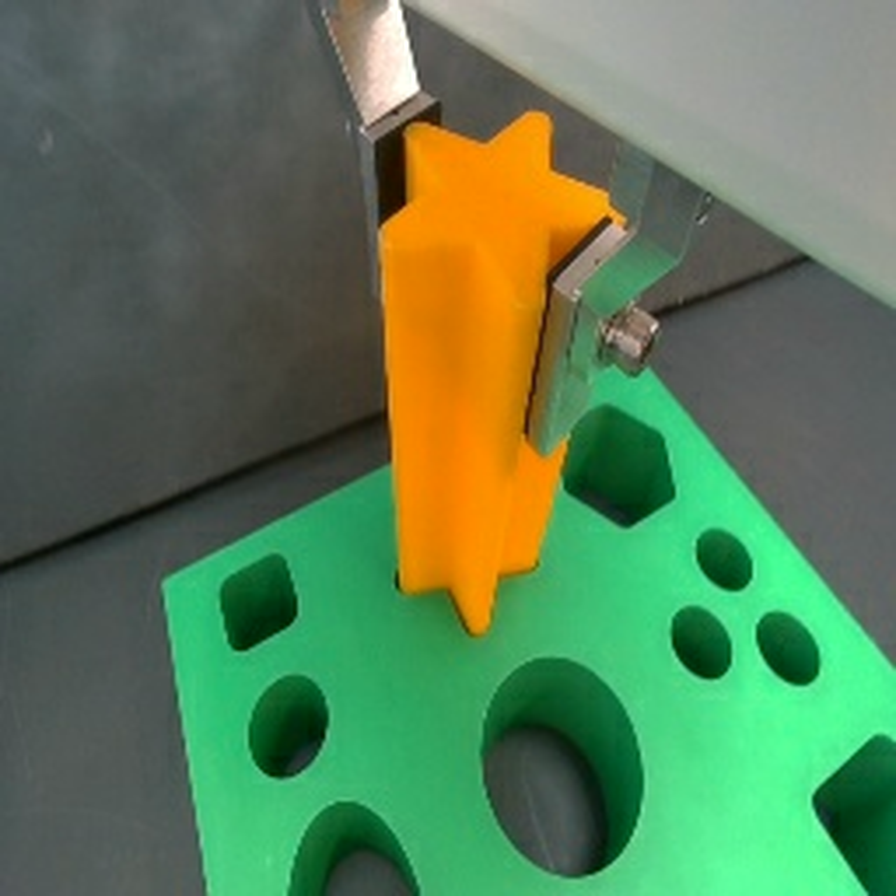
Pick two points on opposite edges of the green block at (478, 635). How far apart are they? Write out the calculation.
Real span ≈ 25.2 cm
Opposite edges: (173, 635), (862, 635)
Span in the image = 862 − 173 = 689 px
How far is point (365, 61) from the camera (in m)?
0.124
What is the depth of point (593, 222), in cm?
11.9
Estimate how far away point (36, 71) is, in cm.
25.0
